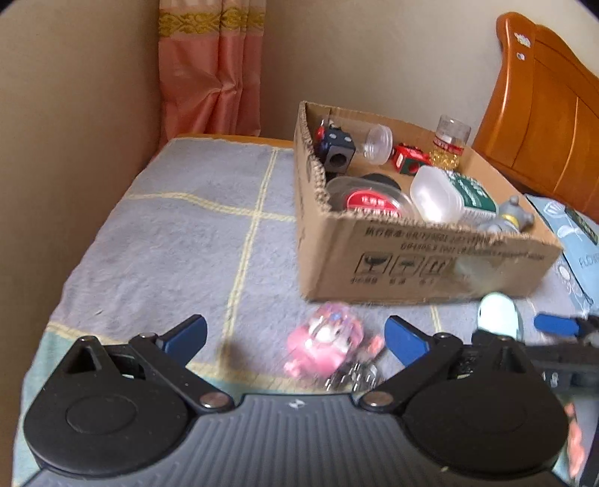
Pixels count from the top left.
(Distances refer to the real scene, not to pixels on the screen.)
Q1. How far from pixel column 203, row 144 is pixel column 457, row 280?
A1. about 32.5 cm

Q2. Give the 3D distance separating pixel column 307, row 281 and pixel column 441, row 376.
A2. about 11.1 cm

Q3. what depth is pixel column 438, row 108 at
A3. about 74.0 cm

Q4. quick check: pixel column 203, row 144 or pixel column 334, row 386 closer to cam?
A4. pixel column 334, row 386

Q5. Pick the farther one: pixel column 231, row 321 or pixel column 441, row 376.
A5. pixel column 231, row 321

